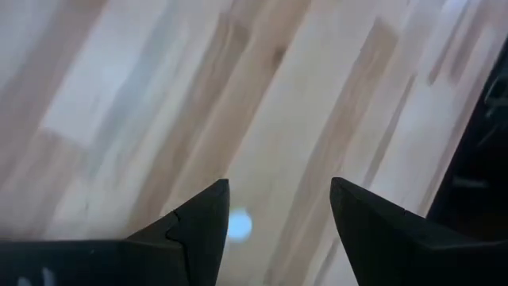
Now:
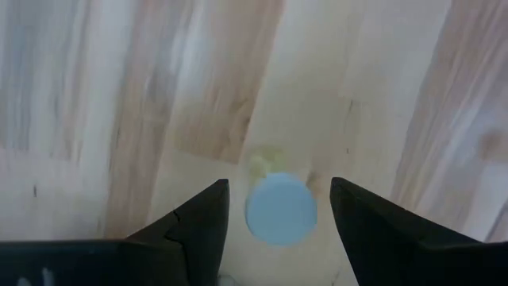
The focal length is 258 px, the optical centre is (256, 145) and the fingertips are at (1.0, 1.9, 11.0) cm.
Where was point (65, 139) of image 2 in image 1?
[119, 175]
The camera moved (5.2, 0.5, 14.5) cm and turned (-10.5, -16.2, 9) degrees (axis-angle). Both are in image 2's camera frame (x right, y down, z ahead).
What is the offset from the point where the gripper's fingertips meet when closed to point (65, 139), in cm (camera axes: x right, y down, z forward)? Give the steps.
Match in image 1: (119, 175)
Lens distortion: small
Corrected for the turn = (119, 175) rotated by (10.5, 16.2, -9) degrees = (205, 140)
Disparity in x = 205 - 65 = 140 px
Pixels from centre = 205 - 256 = -51 px
Depth = (focal length * move right - pixels from centre * move ahead) / disparity = (258 * 5.2 - (-51) * 14.5) / 140 = (1341.6 - (-739.5)) / 140 = 2081.1 / 140 = 14.9 cm
Right of the camera: about -11.2 cm
Down from the camera: about -0.4 cm
Offset = (right, down, depth) - fingertips = (-11.2, -0.4, 14.9) - (1.0, 1.9, 11.0) = (-12.2, -2.3, 3.9) cm
Would the fingertips close on that exact spot? no
